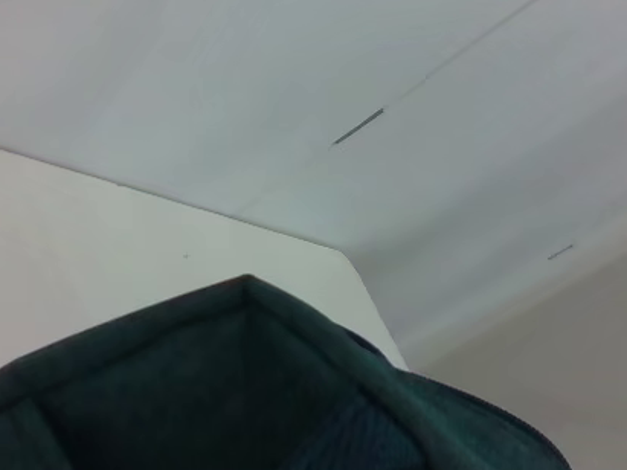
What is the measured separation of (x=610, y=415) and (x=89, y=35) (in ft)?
4.535

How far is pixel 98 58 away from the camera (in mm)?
469

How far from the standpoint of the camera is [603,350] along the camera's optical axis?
5.333 ft

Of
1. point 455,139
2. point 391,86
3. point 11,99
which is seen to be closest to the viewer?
point 11,99

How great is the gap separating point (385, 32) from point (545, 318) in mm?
1173

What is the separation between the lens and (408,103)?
67.4 centimetres

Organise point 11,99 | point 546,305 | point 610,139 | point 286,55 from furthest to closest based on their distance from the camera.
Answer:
point 546,305
point 610,139
point 286,55
point 11,99

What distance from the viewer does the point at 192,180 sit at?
0.633 m

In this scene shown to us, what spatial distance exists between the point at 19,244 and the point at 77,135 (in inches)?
3.19

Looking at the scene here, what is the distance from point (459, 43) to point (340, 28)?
0.383 ft

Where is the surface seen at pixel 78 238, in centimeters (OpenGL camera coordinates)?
(-13.3, -0.2, -52.2)

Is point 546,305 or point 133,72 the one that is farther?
point 546,305

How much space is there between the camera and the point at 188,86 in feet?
1.726

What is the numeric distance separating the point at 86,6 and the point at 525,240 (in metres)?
0.844

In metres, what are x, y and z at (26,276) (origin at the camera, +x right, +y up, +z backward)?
(-0.145, -0.021, -0.463)

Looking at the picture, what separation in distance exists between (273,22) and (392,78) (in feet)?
0.464

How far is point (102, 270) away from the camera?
52.6cm

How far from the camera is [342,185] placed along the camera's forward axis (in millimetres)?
758

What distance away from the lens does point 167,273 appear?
58.8cm

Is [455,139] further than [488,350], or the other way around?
[488,350]

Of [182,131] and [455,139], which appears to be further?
[455,139]

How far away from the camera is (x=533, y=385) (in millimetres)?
1659

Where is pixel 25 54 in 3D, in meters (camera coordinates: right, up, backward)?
(-0.138, 0.086, -0.442)
